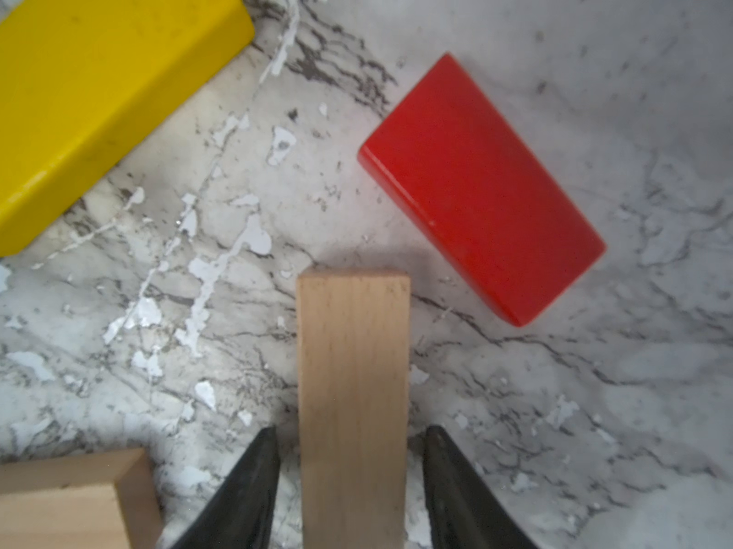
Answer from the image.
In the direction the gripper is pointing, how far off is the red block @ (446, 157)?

0.5 inches

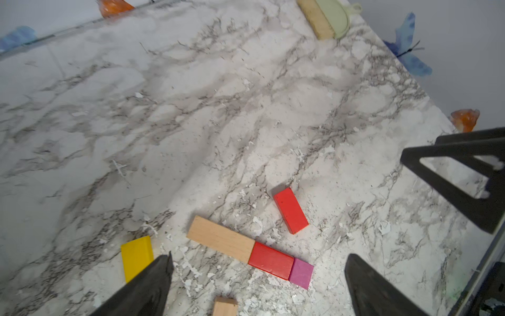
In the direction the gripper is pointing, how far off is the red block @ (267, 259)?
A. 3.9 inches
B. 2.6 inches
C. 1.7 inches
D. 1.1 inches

A. 3.9 inches

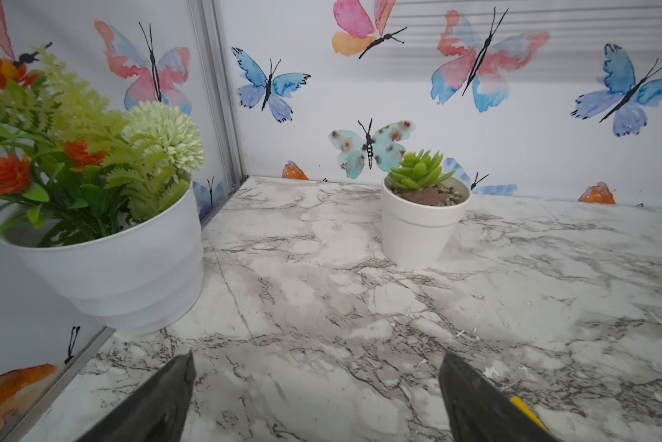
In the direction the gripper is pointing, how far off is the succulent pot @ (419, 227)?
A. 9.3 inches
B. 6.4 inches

B. 6.4 inches

